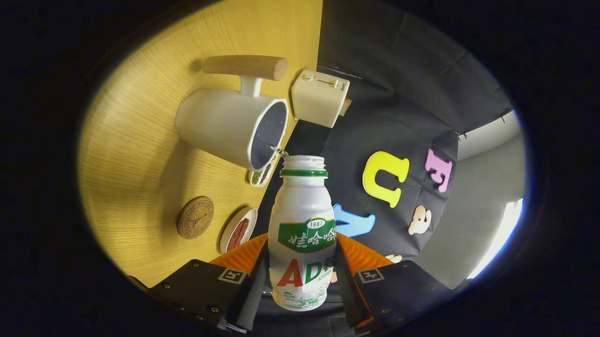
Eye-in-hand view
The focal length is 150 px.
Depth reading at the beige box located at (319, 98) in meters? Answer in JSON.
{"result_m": 0.390}

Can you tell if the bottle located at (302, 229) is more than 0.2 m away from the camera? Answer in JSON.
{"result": false}

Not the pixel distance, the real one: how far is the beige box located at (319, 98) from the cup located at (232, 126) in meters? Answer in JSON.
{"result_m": 0.379}

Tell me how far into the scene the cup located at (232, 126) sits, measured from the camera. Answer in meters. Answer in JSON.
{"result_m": 0.092}

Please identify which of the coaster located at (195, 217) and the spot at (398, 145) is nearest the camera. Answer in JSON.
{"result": "coaster located at (195, 217)"}

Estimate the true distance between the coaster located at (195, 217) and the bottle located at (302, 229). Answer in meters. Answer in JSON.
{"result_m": 0.172}

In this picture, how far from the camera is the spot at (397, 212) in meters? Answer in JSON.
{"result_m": 0.746}

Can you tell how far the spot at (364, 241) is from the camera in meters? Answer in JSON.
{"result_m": 0.730}

